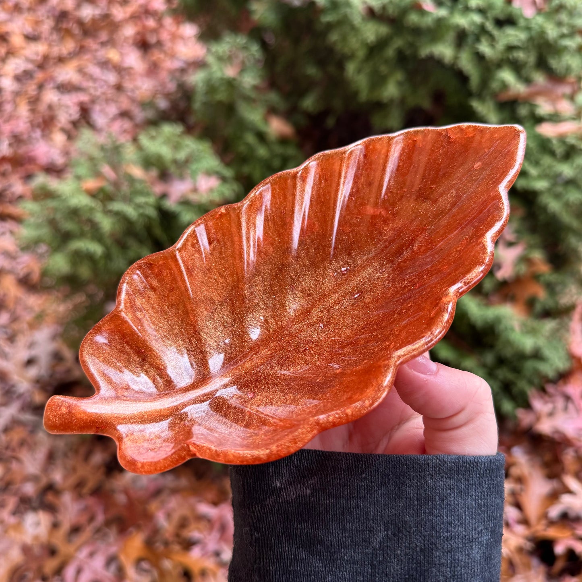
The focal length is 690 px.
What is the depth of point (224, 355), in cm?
20.6
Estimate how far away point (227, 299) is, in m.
0.21
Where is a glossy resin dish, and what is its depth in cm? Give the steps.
Location: (295, 299)
Endpoints: (51, 431), (522, 148)
Span in pixels = √((522 − 51)² + (431 − 148)²) = 549 px
True span ≈ 16.5 cm
Depth = focal length × true span / span in pixels = 690 × 16.5 / 549 = 20.7 cm
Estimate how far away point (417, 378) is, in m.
0.21
